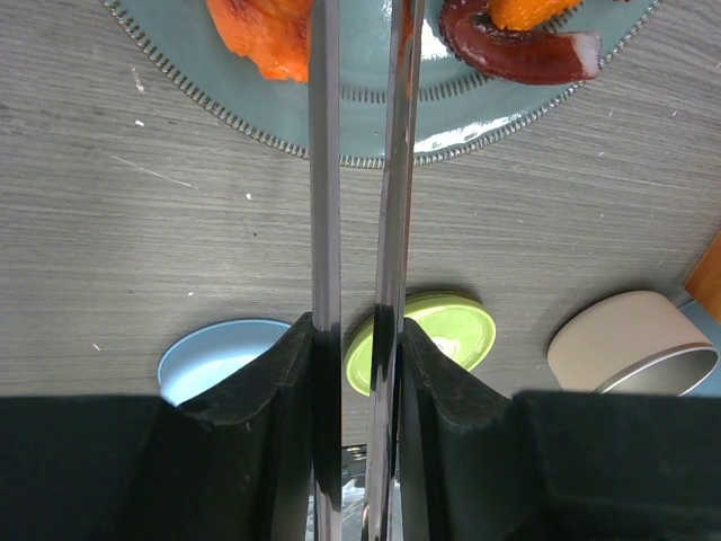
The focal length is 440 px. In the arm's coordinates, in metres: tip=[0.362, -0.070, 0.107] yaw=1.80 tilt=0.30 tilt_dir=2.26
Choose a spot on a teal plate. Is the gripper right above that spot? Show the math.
Teal plate: at (469, 109)
Going straight down, the gripper lands at: (306, 181)
Error right in the image ≈ 0.069 m
Error up in the image ≈ 0.037 m
Image right, in the arm's axes = (cos(yaw), sin(yaw)) = (cos(1.80), sin(1.80)) = (-0.227, 0.974)
Image up, in the arm's axes = (-sin(yaw), cos(yaw)) = (-0.974, -0.227)
Move = error right × image right + error up × image up = 0.069 × (-0.227, 0.974) + 0.037 × (-0.974, -0.227) = (-0.052, 0.059) m
Goal = tip + move = (0.362, -0.070) + (-0.052, 0.059) = (0.310, -0.011) m
Length of the move = √((-0.052)² + 0.059²) = 0.079 m
Lined up (within 0.02 m)? 0.079 ≥ 0.02, so no
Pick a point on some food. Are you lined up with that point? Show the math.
Food: at (534, 56)
Going straight down, the gripper lands at: (306, 181)
Error right in the image ≈ 0.084 m
Error up in the image ≈ 0.062 m
Image right, in the arm's axes = (cos(yaw), sin(yaw)) = (cos(1.80), sin(1.80)) = (-0.227, 0.974)
Image up, in the arm's axes = (-sin(yaw), cos(yaw)) = (-0.974, -0.227)
Move = error right × image right + error up × image up = 0.084 × (-0.227, 0.974) + 0.062 × (-0.974, -0.227) = (-0.079, 0.068) m
Goal = tip + move = (0.362, -0.070) + (-0.079, 0.068) = (0.283, -0.002) m
Length of the move = √((-0.079)² + 0.068²) = 0.104 m
Lined up (within 0.02 m)? 0.104 ≥ 0.02, so no
